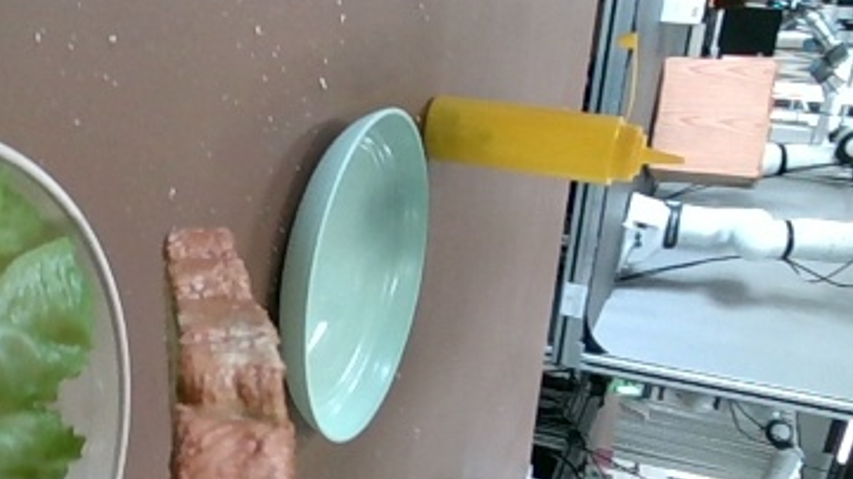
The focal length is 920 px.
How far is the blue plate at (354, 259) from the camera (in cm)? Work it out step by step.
Real span ≈ 19.7 cm
Edge pixels: (320, 432), (385, 109)
Span in pixels = √((385 - 320)² + (432 - 109)²) = 329 px
Distance from the camera = focal length · real span / span in pixels = 920 · 19.7 / 329 = 55.1 cm
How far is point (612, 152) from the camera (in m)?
0.64
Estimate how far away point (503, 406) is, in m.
1.29
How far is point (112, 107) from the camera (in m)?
0.33
